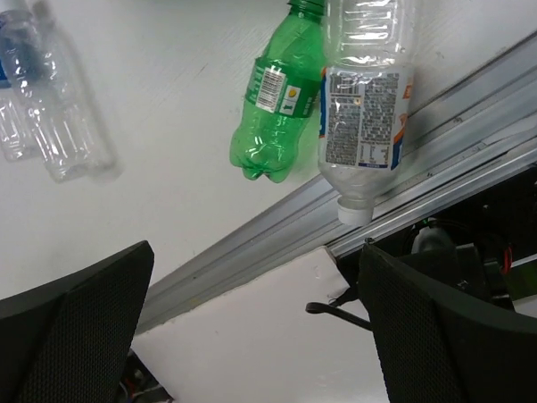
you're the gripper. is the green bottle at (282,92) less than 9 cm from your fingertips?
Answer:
Nope.
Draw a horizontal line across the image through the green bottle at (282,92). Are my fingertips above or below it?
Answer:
Below.
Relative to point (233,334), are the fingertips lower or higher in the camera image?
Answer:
Higher.
